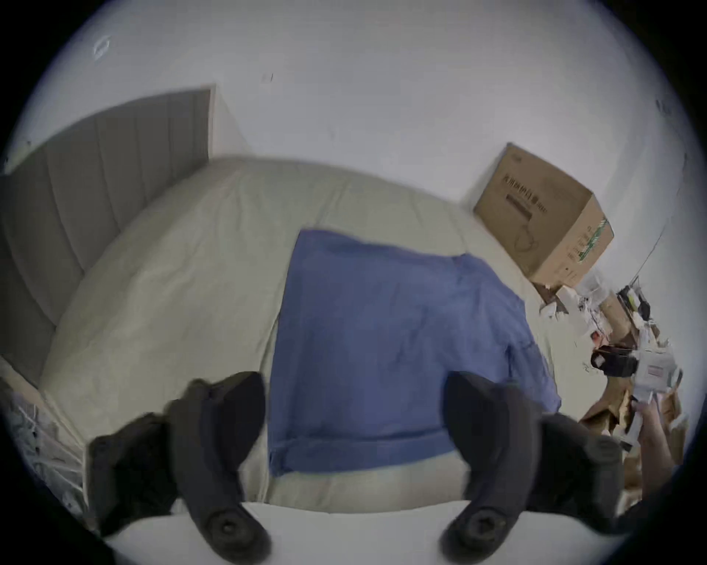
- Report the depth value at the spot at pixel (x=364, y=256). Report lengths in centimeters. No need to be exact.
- 48 centimeters
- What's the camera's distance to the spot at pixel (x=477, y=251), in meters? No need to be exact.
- 0.70 meters
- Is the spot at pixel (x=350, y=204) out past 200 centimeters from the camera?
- no
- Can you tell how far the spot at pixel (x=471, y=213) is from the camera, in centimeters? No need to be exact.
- 106 centimeters
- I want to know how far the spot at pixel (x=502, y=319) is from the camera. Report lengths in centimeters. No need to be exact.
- 47 centimeters
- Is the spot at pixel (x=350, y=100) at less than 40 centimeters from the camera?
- no
